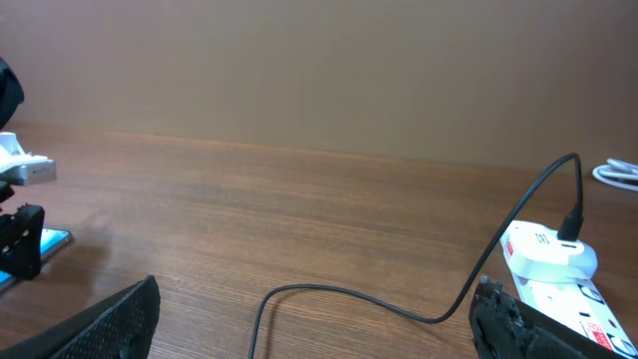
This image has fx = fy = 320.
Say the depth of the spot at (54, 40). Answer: 66.9 cm
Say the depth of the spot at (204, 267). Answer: 35.0 cm
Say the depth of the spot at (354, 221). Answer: 42.5 cm
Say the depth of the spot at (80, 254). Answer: 36.9 cm
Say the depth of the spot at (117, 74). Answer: 67.1 cm
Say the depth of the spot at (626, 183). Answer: 51.1 cm
